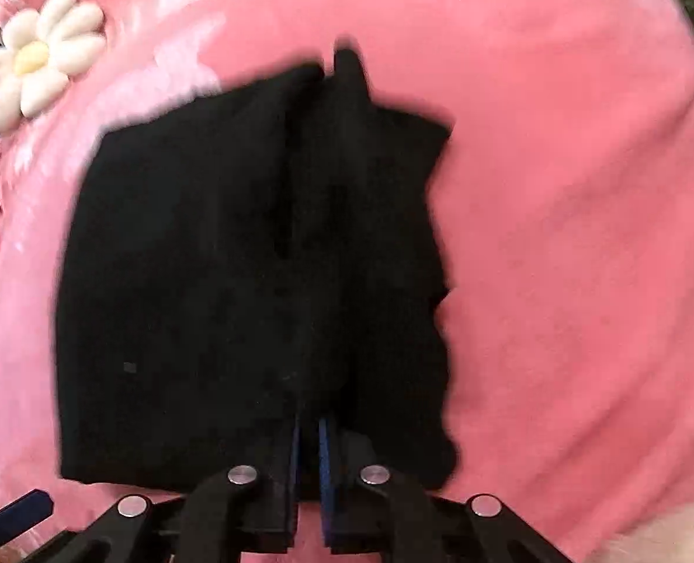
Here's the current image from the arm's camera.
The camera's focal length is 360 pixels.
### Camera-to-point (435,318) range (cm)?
approximately 15.5 cm

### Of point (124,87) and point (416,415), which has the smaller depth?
point (416,415)

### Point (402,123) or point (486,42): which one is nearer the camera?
point (402,123)

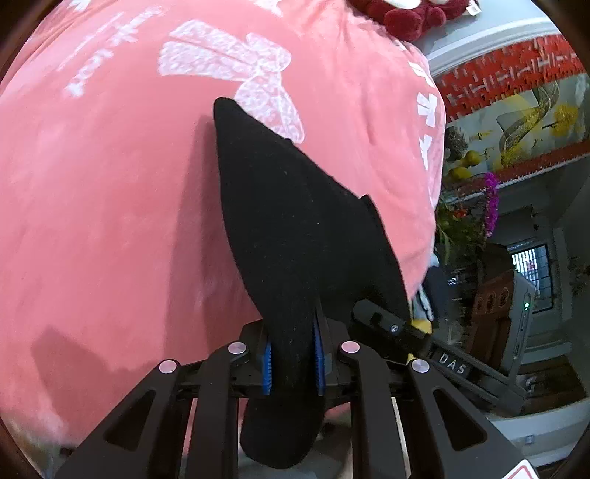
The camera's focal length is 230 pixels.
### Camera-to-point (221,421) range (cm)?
approximately 4.4 cm

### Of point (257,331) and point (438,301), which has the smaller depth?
point (257,331)

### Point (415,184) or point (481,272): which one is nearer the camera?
point (415,184)

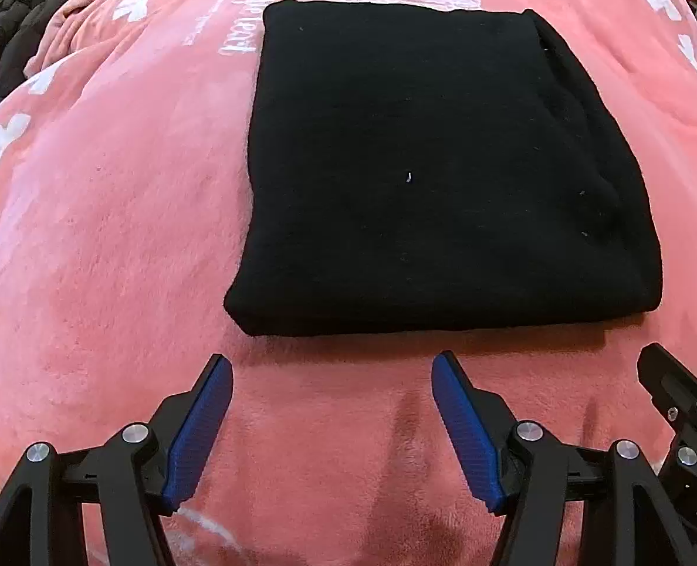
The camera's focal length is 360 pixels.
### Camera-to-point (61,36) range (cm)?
approximately 41.6 cm

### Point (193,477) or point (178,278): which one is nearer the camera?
point (193,477)

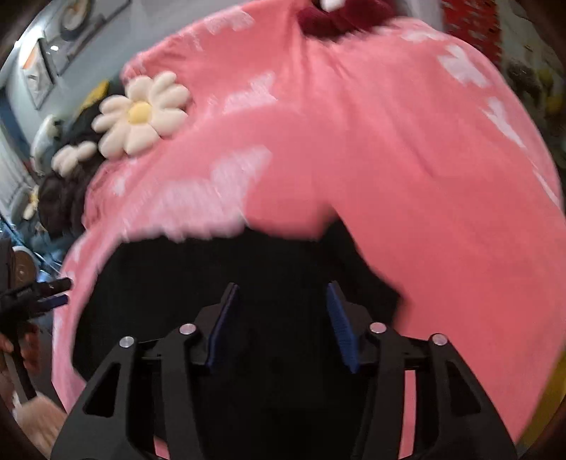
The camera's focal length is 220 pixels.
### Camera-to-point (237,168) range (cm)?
approximately 32.9 cm

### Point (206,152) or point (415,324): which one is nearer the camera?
point (415,324)

